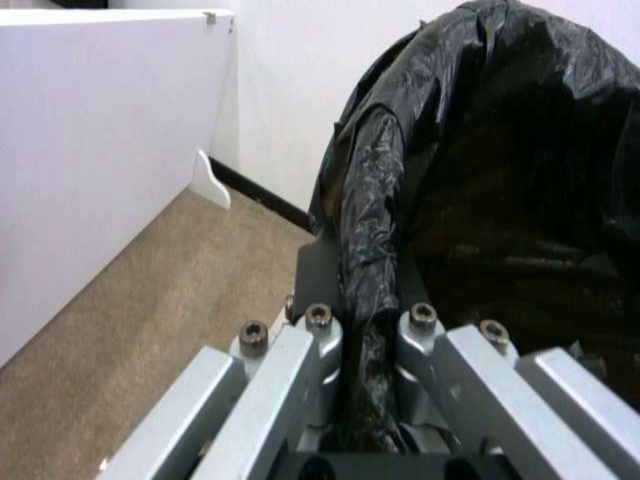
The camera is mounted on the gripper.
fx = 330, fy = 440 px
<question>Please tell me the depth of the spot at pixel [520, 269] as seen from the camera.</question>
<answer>Close to 7.3 inches.</answer>
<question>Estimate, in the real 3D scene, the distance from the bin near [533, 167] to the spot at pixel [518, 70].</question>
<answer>About 1.9 inches, straight-line.</answer>
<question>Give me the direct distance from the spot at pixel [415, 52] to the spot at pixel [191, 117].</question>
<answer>I'd say 33.7 inches.</answer>
